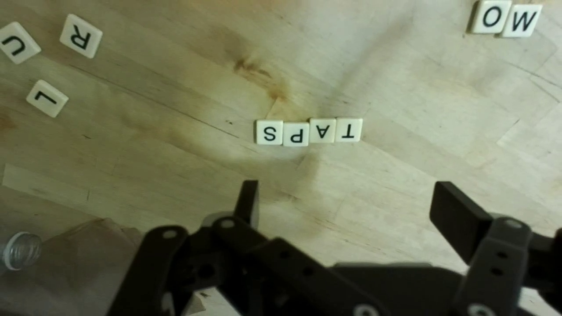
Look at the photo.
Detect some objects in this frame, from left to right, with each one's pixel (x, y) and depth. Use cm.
1. white letter tile: [15, 41]; 18.9 cm
2. white letter tile: [43, 95]; 20.7 cm
3. white letter tile: [77, 34]; 18.9 cm
4. brown paper bag: [80, 271]; 29.0 cm
5. white letter tile: [268, 132]; 23.0 cm
6. white letter tile: [295, 134]; 23.1 cm
7. white letter tile: [322, 130]; 23.1 cm
8. white letter tile: [347, 130]; 23.1 cm
9. white letter tile: [521, 21]; 19.7 cm

